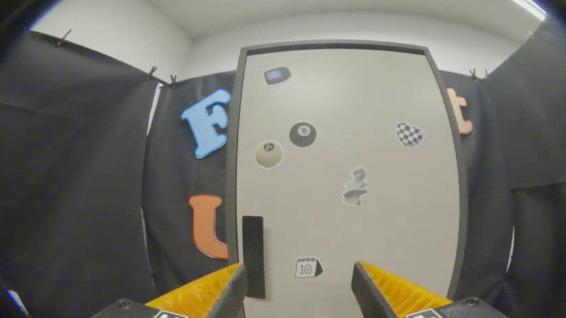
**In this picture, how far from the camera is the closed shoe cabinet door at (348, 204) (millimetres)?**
293 mm

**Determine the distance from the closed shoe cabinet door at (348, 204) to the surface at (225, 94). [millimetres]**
955 mm

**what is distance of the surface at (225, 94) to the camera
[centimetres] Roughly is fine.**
105 cm

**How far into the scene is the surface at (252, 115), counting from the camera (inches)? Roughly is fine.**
14 in

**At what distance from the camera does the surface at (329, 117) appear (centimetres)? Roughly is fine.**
33 cm

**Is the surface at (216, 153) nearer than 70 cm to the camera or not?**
nope

